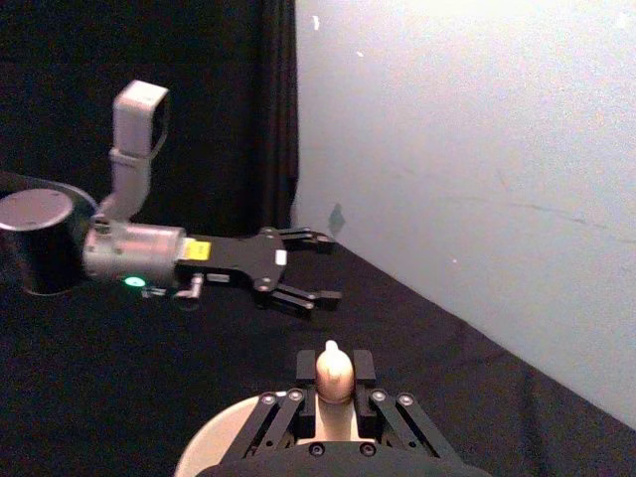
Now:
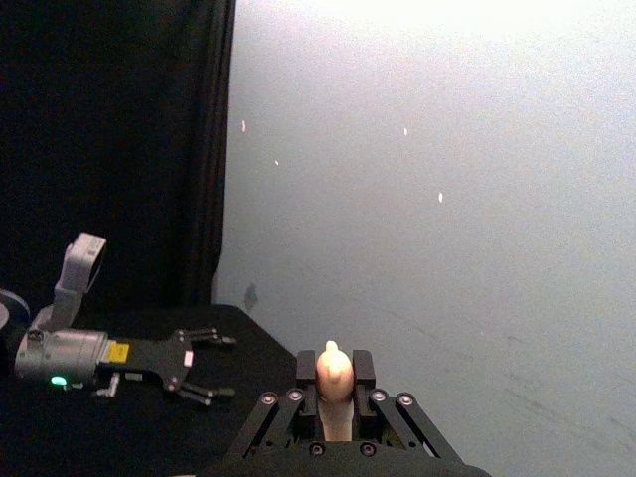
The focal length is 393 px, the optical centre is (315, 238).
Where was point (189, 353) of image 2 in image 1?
[281, 252]
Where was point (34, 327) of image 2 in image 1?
[98, 214]
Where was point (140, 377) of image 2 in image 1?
[227, 278]
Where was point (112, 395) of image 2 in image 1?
[195, 296]
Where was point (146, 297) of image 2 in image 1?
[226, 228]
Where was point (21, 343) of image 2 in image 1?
[88, 237]
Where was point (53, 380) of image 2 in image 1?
[128, 280]
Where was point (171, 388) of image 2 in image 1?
[263, 288]
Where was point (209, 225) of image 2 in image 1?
[285, 146]
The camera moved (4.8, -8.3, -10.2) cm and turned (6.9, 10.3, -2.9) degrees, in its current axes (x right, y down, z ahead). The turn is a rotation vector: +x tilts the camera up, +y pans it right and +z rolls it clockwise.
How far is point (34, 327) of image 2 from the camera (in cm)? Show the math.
Same point in image 1: (98, 214)
Lens distortion: small
With the camera's turn undone = (98, 214) rotated by (-6.9, -10.3, 2.9) degrees = (-4, 247)
Shift in y = 247 - 327 = -80 px
Pixels from centre = 247 - 238 = 9 px
Depth = (focal length × move down - pixels from centre × move ahead) / shift = (393 × (-8.3) - 9 × (-10.2)) / (-80) = (-3261.9 - (-91.8)) / (-80) = -3170.1 / (-80) = 39.6 cm
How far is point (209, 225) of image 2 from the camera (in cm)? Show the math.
Same point in image 1: (285, 146)
Lens distortion: small
With the camera's turn undone = (285, 146) rotated by (-6.9, -10.3, 2.9) degrees = (217, 190)
Shift in y = 190 - 225 = -35 px
Pixels from centre = 190 - 238 = -48 px
Depth = (focal length × move down - pixels from centre × move ahead) / shift = (393 × (-8.3) - (-48) × (-10.2)) / (-35) = (-3261.9 - 489.6) / (-35) = -3751.5 / (-35) = 107.2 cm
